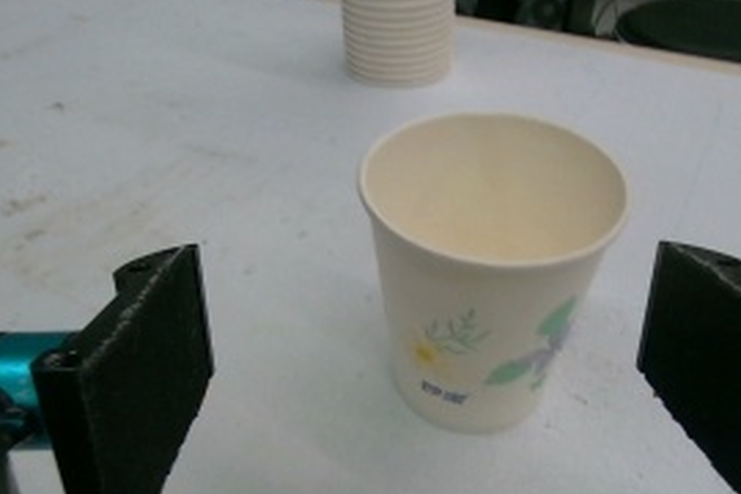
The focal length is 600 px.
Question: If the robot kept only the right half of the image, would the cup still be visible?
Answer: Yes

Question: If the two vertical halves of the frame changed places, would the cup be found to the left of the centre line?
Answer: Yes

